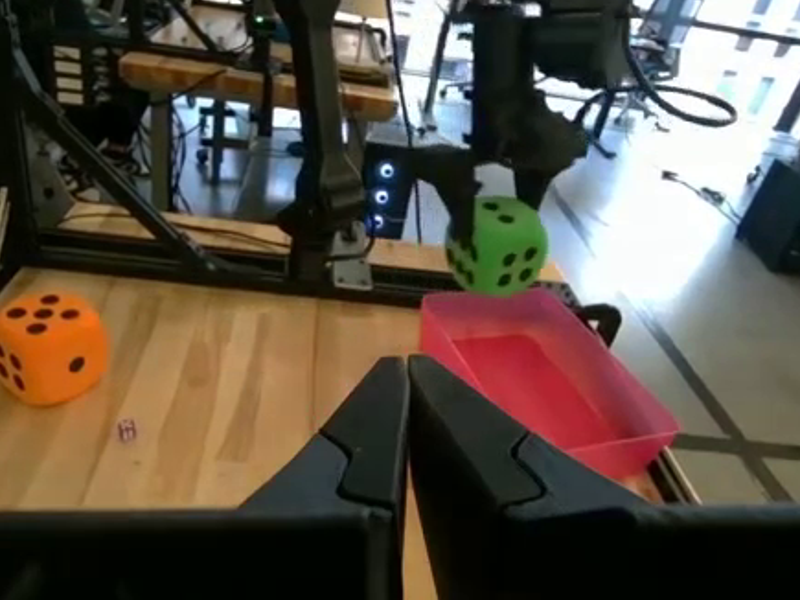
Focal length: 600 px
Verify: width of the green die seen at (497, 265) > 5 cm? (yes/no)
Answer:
Yes.
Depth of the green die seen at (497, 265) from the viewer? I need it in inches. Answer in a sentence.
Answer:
Looking through the camera, the green die seen at (497, 265) is about 22.7 in away.
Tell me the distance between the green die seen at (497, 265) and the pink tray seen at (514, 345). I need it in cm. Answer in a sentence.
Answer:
The distance separating the green die seen at (497, 265) and the pink tray seen at (514, 345) is roughly 22.9 cm.
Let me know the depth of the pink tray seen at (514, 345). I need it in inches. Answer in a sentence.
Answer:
In this image, the depth of the pink tray seen at (514, 345) is roughly 30.5 in.
